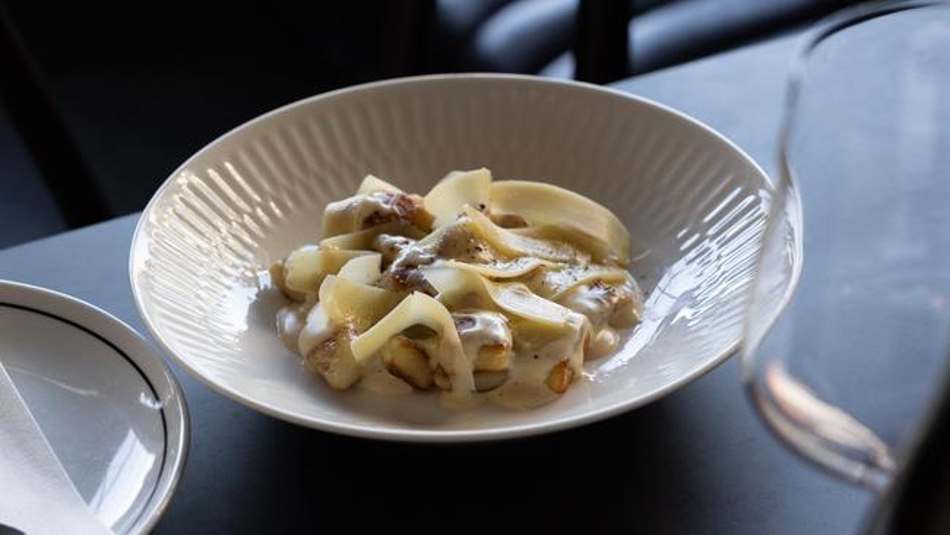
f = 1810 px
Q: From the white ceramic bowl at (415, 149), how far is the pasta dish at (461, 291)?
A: 14.1 cm
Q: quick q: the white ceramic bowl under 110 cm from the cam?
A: yes
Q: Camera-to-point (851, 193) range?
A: 44.6 cm
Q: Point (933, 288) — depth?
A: 45.6 cm
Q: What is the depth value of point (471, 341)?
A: 61.0 cm
